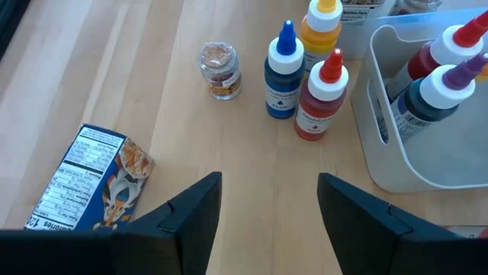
To reach the red bottle seen at [322, 95], the small spice jar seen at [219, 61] would have to move horizontally in the image, toward the right.
For the small spice jar seen at [219, 61] to end up where the blue bottle seen at [285, 62] is, the camera-frame move is 0.06 m right, 0.02 m down and 0.05 m back.
